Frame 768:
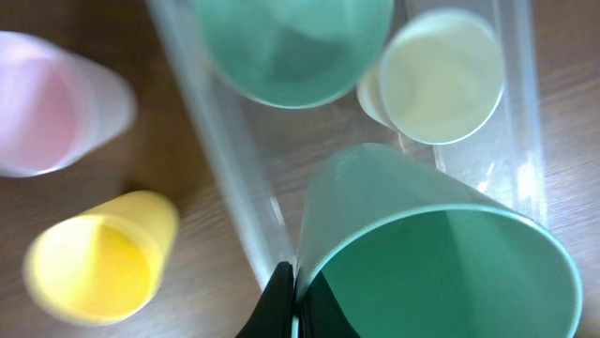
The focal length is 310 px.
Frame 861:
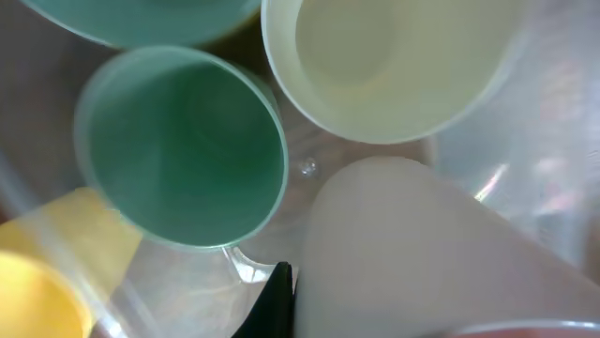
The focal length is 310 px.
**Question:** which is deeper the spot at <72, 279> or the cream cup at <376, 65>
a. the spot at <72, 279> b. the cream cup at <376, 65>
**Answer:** b. the cream cup at <376, 65>

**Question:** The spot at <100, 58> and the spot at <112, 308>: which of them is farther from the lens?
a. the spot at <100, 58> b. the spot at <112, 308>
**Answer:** b. the spot at <112, 308>

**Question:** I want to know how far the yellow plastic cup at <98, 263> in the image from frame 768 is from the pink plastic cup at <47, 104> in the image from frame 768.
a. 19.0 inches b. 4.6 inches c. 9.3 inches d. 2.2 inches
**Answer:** b. 4.6 inches

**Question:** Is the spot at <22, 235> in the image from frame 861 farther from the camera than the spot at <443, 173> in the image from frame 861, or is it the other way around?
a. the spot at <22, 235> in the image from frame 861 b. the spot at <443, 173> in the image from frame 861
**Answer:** b. the spot at <443, 173> in the image from frame 861

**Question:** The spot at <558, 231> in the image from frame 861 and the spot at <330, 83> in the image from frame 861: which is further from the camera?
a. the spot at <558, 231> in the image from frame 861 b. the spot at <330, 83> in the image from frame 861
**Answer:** a. the spot at <558, 231> in the image from frame 861

